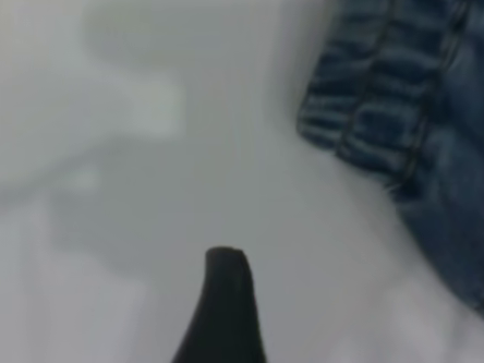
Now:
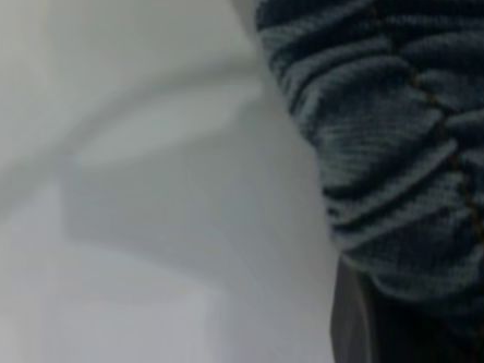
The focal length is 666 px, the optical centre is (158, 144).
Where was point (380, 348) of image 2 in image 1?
on the gripper
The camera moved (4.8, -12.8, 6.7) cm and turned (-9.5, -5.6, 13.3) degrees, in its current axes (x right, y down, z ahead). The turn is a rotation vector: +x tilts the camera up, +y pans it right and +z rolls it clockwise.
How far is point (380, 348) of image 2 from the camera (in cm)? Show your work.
Same point in image 1: it moves with the camera, so can't triangulate
Estimated depth ≈ 9.3 cm
